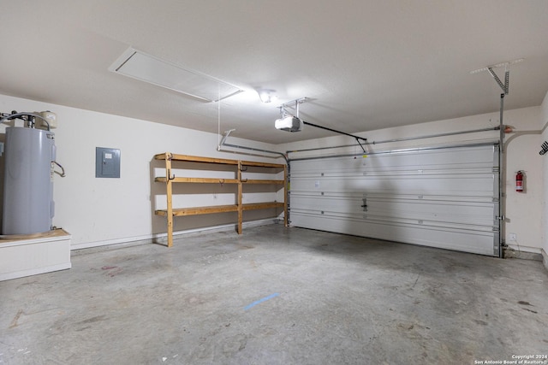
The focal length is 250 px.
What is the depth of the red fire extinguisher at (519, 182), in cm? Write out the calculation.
Endpoints: (519, 170), (519, 192)
Actual size: about 33.7 cm
Size in pixels = 192 - 170 = 22 px
Depth = focal length * actual size / size in pixels = 250 * 33.7 / 22 = 383.0 cm
